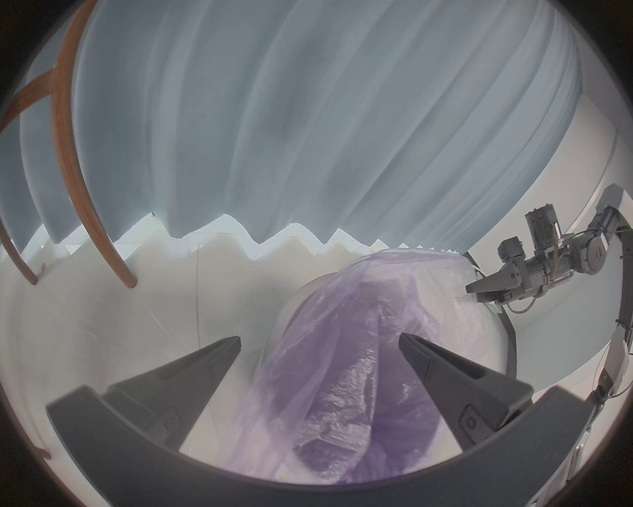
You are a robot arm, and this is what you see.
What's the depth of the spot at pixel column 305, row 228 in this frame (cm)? 55.3 centimetres
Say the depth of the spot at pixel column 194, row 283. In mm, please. 316 millimetres
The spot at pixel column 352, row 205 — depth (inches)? 17.5 inches
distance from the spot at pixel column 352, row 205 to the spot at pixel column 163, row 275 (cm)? 48.4 centimetres
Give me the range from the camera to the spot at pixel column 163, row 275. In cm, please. 28.6 centimetres
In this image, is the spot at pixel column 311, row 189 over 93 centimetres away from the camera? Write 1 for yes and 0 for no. 0
